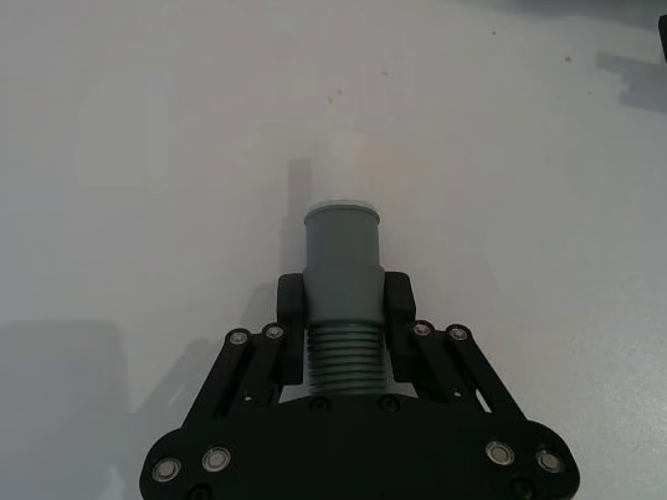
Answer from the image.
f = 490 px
Which has more distance from the camera: the spot at (340, 204) or the spot at (251, 217)?
Answer:
the spot at (251, 217)
Which has more distance from the camera: the spot at (88, 433) or the spot at (66, 32)?
Answer:
the spot at (66, 32)
please estimate depth for the spot at (155, 61)
No need to be exact. Write numbers in words.
Answer:
nine inches
how far apart the spot at (340, 204) and the spot at (155, 61)
No need to be exact. Write numbers in words.
Answer:
five inches
What's the distance from my viewpoint to the spot at (384, 194)? No need to be exact. Write numbers in words.
Answer:
eight inches
Range to the spot at (641, 264)? No need to be exact. Write numbers in words.
Answer:
eight inches
